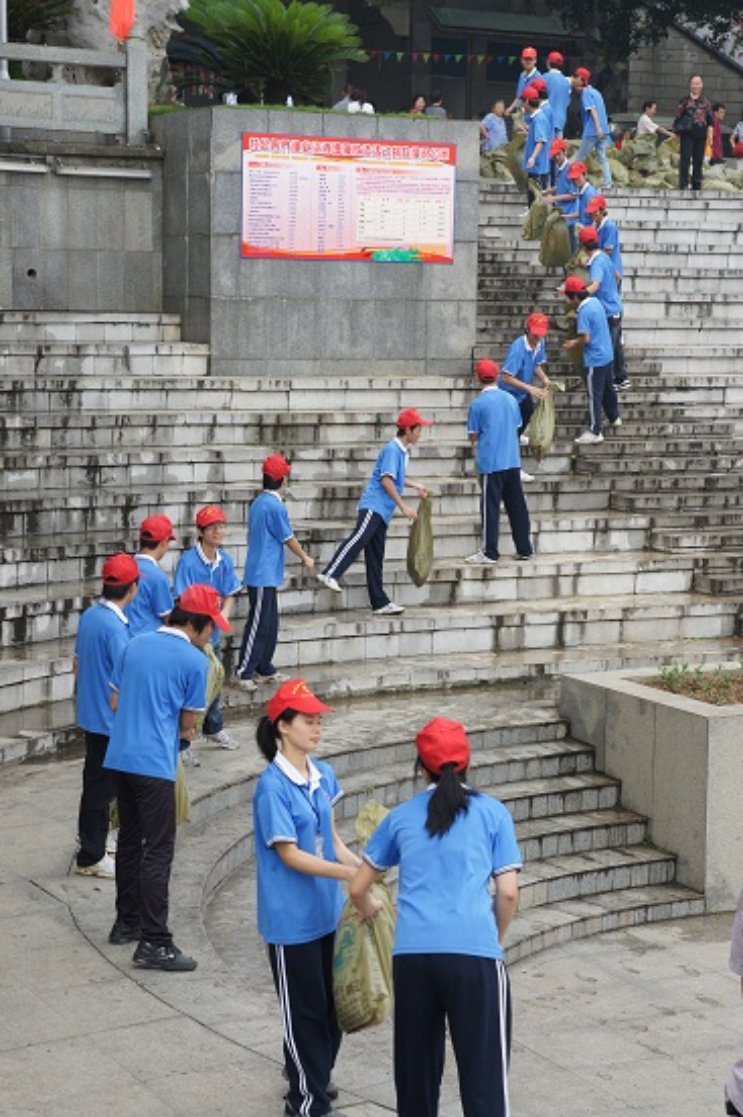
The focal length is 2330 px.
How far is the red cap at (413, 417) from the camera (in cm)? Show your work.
Edges: (396, 425), (431, 420)
Physical span ≈ 28.0 cm
Apparent span = √((431 − 396)² + (425 − 420)²) = 35 px
Depth = focal length × physical span ÷ apparent span = 2330 × 28.0 ÷ 35 = 1864.0 cm
